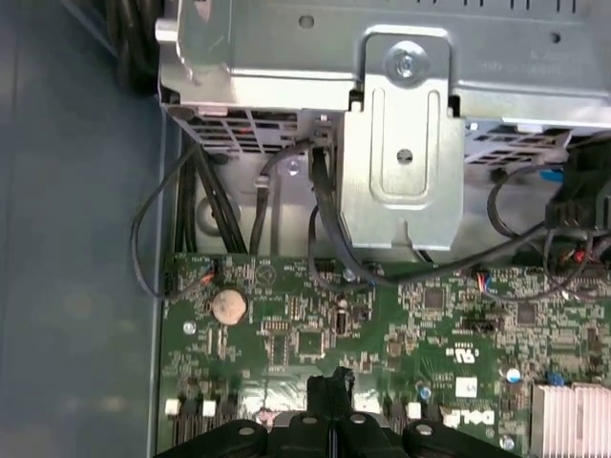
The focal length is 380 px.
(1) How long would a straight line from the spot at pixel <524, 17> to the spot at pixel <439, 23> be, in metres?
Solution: 0.034 metres
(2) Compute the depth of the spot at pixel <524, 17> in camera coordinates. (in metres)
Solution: 0.149 metres
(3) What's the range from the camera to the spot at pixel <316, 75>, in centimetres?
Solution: 14.8 centimetres
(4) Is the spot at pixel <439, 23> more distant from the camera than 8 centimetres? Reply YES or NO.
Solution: YES
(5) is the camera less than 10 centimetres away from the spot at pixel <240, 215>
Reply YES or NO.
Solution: NO
